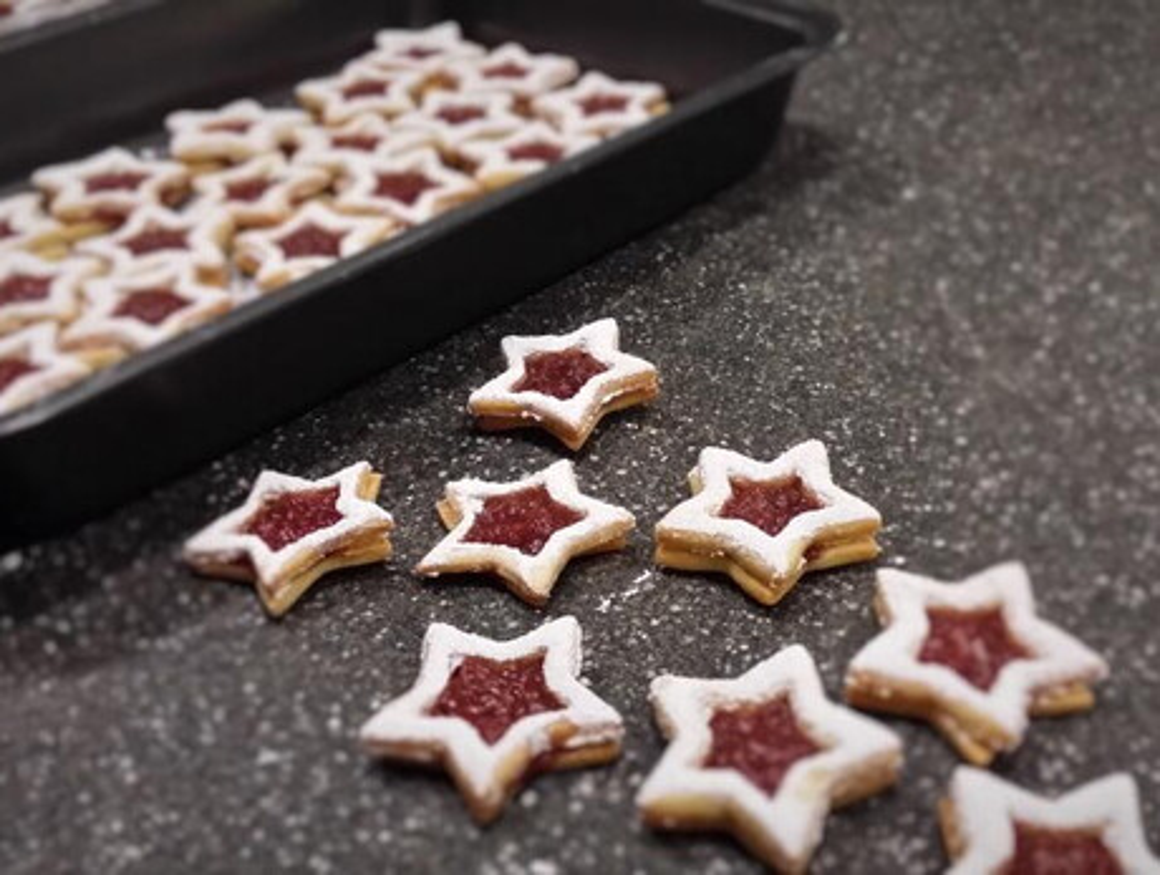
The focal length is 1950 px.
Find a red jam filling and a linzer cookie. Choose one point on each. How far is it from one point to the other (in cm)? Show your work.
Red jam filling: at (495, 694), depth ~ 38.9 cm
Linzer cookie: at (498, 712), depth ~ 38.5 cm
Gap in the image plane ~ 0.3 cm
Depth gap = 38.9 - 38.5 = 0.4 cm
Straight-line distance = sqrt(gap in the image plane**2 + depth gap**2) = sqrt(0.3**2 + 0.4**2) = 0.5 cm
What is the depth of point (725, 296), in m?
0.508
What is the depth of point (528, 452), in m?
0.452
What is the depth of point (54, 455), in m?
0.401
